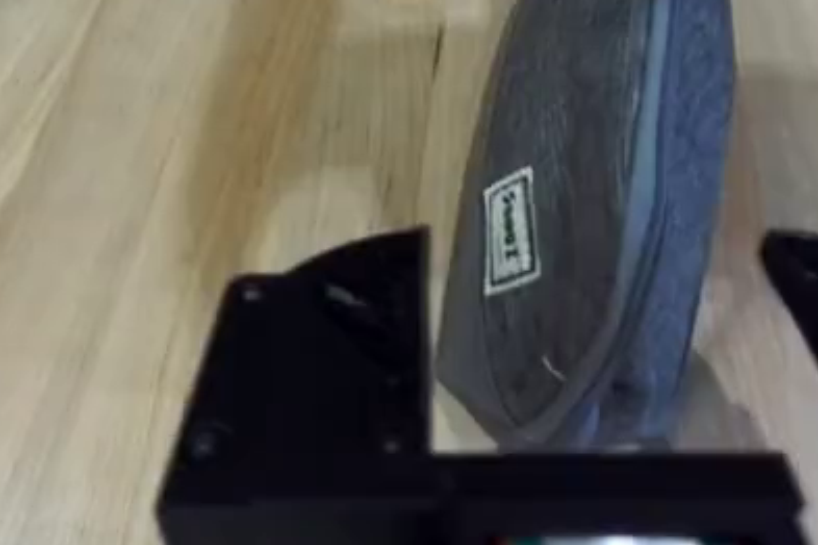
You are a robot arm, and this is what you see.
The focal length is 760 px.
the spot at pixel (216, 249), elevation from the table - 0.00 m
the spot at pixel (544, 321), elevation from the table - 0.06 m
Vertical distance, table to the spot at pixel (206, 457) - 0.15 m
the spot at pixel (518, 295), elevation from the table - 0.05 m
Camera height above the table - 0.24 m
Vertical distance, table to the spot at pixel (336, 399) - 0.15 m
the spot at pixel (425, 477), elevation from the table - 0.16 m
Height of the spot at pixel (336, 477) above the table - 0.15 m
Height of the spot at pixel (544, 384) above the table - 0.06 m
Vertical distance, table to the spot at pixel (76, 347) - 0.00 m
